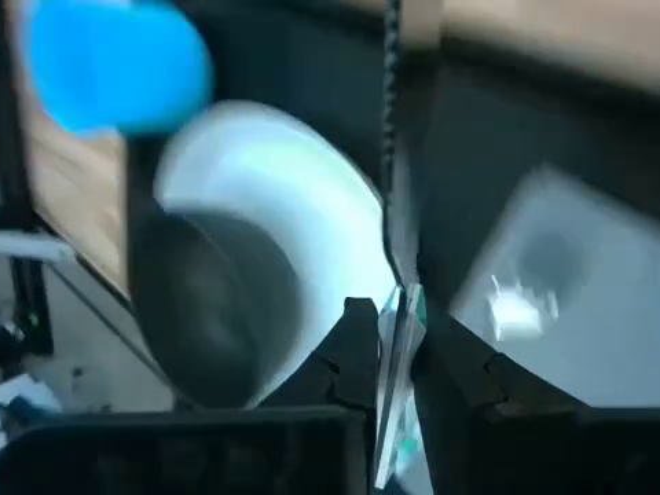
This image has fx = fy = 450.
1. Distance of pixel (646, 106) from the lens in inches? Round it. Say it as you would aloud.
Seven inches.
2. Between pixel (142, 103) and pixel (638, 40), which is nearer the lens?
Pixel (638, 40).
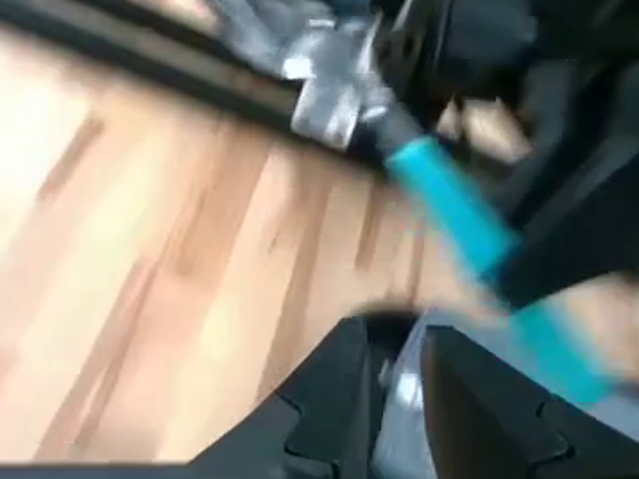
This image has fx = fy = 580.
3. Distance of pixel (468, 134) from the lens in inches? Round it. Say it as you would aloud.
Twenty-one inches.
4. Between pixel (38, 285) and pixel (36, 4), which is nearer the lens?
Pixel (38, 285).
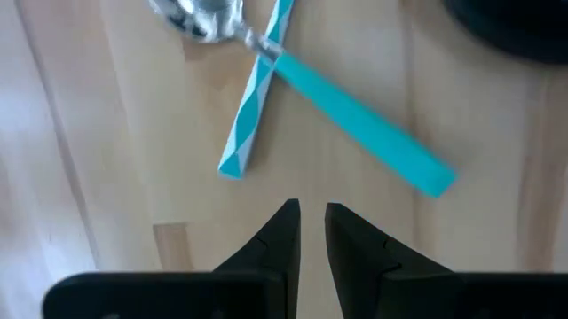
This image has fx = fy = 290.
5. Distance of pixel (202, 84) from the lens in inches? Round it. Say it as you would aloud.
Six inches.
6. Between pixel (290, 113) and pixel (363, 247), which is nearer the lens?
Pixel (363, 247).
